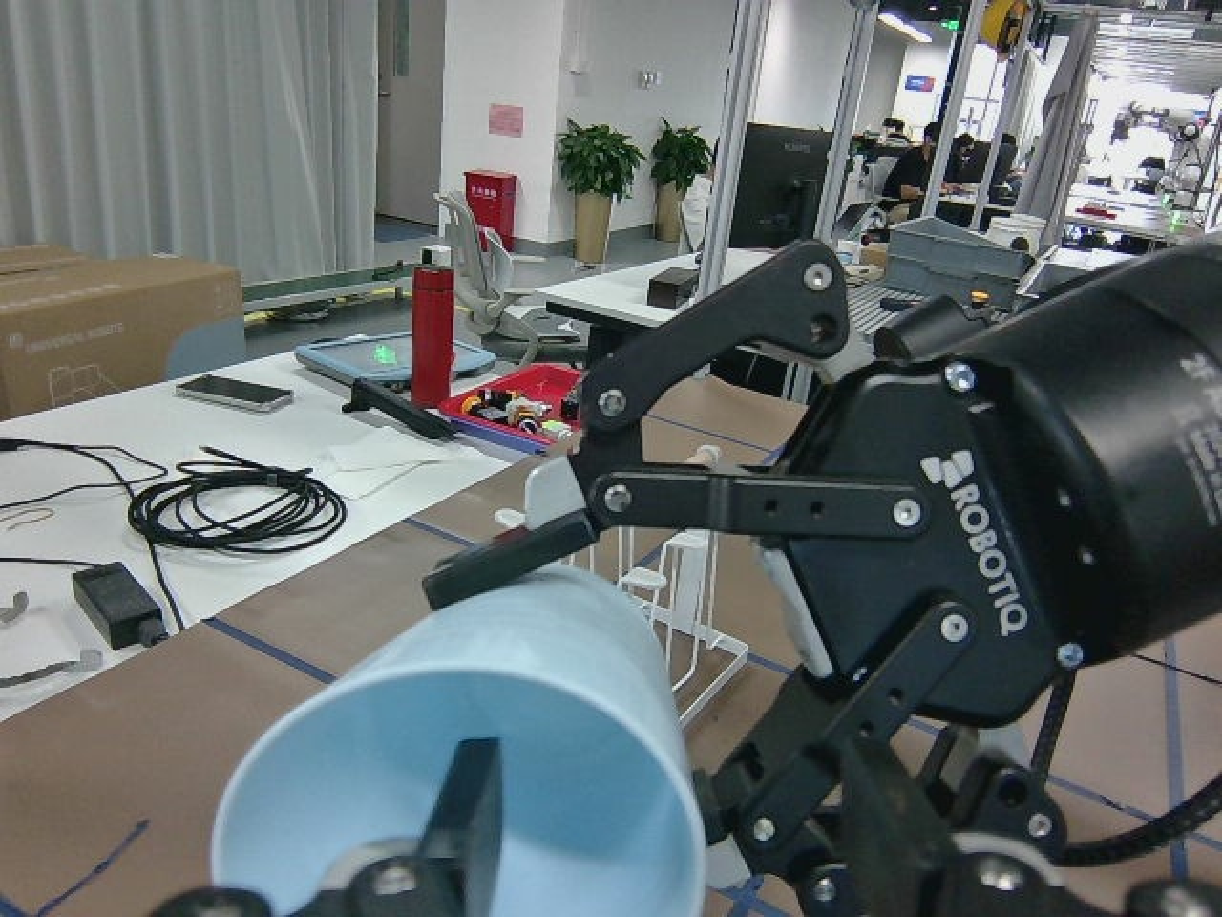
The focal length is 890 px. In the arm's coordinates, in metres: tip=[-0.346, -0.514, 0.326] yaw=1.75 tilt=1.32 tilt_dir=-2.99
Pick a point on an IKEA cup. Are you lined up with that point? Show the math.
IKEA cup: pixel (545, 663)
Spot straight below the gripper: (677, 826)
Offset right in the picture ≈ -0.026 m
Offset up in the picture ≈ -0.010 m, ignoring height (the point only appears above the landing spot because of the viewpoint)
Picture right, in the arm's axes = (cos(yaw), sin(yaw)) = (cos(1.75), sin(1.75)) = (-0.178, 0.984)
Picture up, in the arm's axes = (-sin(yaw), cos(yaw)) = (-0.984, -0.178)
Move = offset right · picture right + offset up · picture up = -0.026 · (-0.178, 0.984) + (-0.010) · (-0.984, -0.178) = (0.014, -0.024) m
Target = tip + move = (-0.346, -0.514) + (0.014, -0.024) = (-0.332, -0.538) m
Length of the move = √(0.014² + (-0.024)²) = 0.028 m
Lined up (within 0.02 m)? 0.028 ≥ 0.02, so no
